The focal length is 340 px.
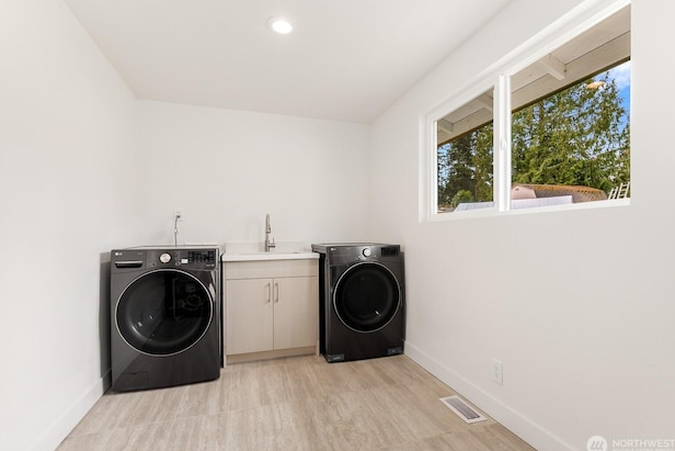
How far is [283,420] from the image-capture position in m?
1.85

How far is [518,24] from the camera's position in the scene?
1732mm

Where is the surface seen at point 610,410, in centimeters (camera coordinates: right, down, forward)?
(106, 72, 131)

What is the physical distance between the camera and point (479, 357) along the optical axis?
78.6 inches

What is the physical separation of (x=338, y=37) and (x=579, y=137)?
143cm

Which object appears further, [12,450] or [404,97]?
[404,97]

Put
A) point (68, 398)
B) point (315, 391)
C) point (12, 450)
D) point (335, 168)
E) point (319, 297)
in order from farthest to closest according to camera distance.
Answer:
1. point (335, 168)
2. point (319, 297)
3. point (315, 391)
4. point (68, 398)
5. point (12, 450)

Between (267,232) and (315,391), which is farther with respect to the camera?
(267,232)

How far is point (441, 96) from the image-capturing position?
2.41 meters

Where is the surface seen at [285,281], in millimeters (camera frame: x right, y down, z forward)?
(-425, 457, 2759)

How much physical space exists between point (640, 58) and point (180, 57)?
8.13ft

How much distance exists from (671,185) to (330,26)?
176 centimetres

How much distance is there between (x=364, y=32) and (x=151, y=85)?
5.91ft

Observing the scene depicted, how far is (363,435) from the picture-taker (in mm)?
1722

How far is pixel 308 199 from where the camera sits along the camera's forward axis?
352 cm

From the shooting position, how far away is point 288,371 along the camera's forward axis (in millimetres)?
2520

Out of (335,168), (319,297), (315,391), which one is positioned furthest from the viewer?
(335,168)

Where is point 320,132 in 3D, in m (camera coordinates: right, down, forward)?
(-0.18, -0.98, 3.57)

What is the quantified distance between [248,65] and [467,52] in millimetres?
1479

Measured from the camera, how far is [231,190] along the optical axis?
3276 millimetres

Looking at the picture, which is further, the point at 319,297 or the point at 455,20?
the point at 319,297

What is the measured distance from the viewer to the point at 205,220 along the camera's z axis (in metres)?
3.19

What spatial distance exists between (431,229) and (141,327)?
6.94 ft
